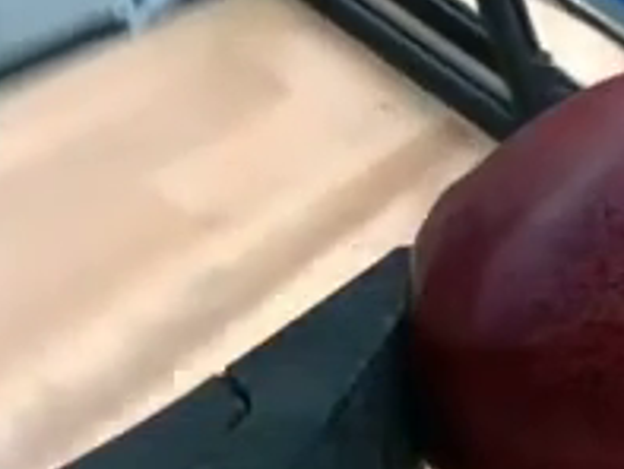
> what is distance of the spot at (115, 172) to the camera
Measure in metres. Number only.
0.55
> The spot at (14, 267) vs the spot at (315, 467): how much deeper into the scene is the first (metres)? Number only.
0.44
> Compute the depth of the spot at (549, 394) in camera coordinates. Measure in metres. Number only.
0.07
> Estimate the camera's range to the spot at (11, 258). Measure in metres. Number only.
0.51
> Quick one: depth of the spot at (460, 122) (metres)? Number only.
0.64
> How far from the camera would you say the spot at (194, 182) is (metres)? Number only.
0.56
